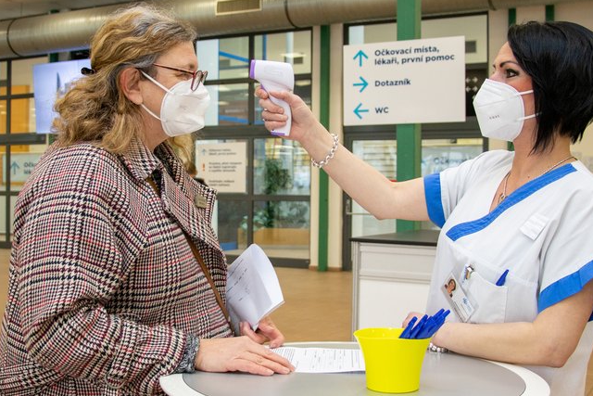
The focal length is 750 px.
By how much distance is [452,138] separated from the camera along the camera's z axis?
10334mm

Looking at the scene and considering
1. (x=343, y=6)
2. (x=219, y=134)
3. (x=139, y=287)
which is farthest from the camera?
(x=219, y=134)

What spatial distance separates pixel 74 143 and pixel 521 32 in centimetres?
96

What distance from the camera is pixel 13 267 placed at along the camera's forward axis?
1383mm

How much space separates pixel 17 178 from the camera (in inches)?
557

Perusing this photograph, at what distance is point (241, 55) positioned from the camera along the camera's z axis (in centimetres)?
1189

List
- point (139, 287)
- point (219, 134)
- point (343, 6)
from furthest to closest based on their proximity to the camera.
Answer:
point (219, 134) → point (343, 6) → point (139, 287)

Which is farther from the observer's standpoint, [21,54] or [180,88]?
[21,54]

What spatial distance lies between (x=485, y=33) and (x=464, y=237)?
29.5ft

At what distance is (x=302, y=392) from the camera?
4.09 ft

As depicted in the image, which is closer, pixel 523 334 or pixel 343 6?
pixel 523 334

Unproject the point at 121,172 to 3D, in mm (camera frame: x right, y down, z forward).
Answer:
(-328, -49, 1393)

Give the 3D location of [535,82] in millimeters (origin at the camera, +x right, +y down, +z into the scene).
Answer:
(502, -244, 1605)

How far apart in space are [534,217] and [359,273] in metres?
2.28

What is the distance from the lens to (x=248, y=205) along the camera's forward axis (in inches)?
461

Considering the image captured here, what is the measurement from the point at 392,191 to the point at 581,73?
1.89ft

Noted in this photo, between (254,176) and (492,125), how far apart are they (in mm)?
9983

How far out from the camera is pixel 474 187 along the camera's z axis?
173cm

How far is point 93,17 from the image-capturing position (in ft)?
35.5

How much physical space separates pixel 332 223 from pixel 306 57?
2.54 m

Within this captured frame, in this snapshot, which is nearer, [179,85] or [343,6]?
[179,85]

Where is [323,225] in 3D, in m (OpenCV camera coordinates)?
(0.39, 0.40, 10.89)

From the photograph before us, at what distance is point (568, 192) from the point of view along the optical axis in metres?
1.49
